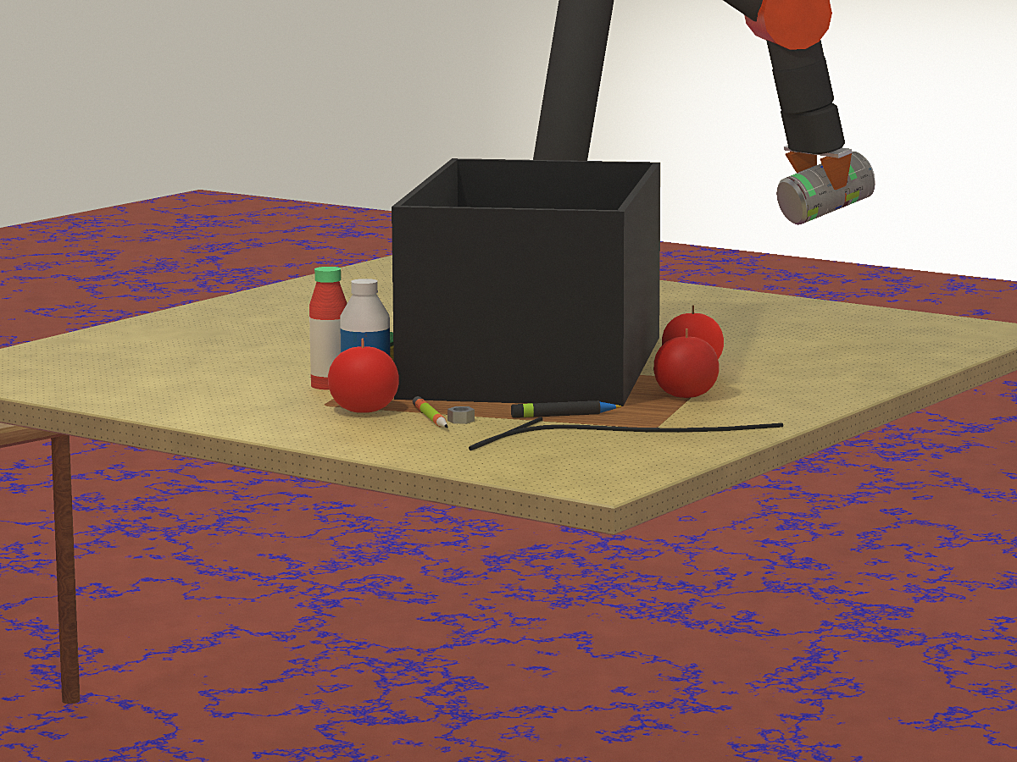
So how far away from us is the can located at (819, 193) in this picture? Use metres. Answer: 3.8 m.
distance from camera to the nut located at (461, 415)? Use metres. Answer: 3.1 m.
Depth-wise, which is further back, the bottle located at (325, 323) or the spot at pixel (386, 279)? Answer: The spot at pixel (386, 279).
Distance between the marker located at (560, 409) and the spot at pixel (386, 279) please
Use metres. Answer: 0.9 m.
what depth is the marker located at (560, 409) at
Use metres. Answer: 3.1 m.
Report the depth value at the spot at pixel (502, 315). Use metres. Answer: 3.2 m.
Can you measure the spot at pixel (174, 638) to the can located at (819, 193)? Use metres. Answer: 1.5 m.
